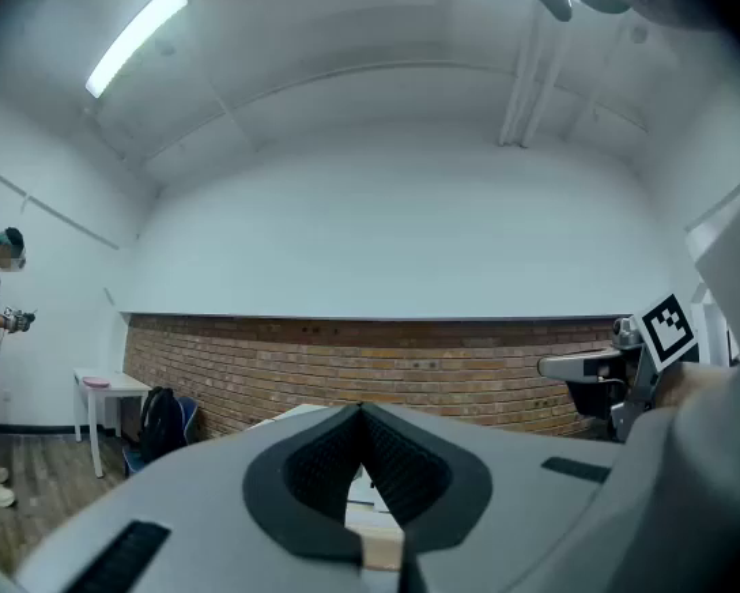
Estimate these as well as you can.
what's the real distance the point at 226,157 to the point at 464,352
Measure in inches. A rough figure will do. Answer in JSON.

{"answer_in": 110}

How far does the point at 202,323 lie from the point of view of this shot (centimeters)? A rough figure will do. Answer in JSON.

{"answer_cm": 129}

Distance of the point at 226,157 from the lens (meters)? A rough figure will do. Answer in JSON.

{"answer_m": 1.69}

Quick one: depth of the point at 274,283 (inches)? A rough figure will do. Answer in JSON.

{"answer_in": 45}

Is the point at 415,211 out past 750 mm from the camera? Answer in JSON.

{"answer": true}

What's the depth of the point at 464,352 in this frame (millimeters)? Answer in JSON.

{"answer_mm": 1042}

